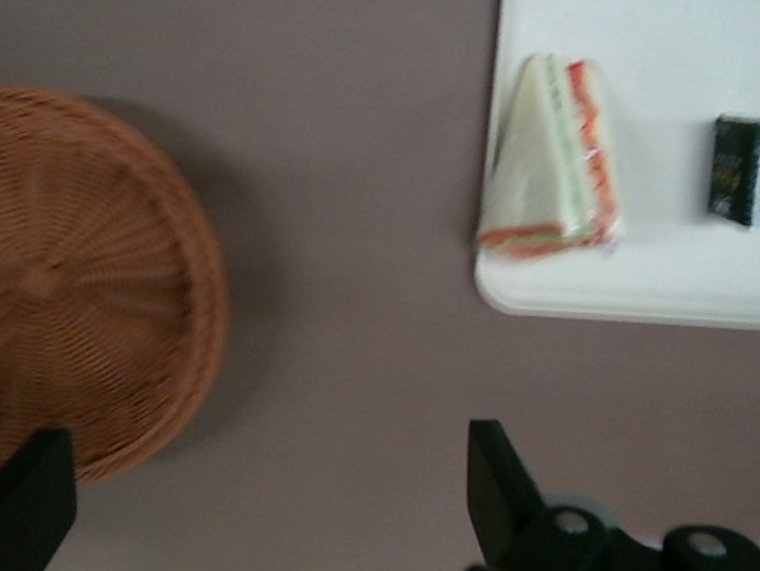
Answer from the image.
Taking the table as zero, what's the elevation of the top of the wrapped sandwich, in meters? 0.105 m.
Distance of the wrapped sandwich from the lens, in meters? 0.421 m.
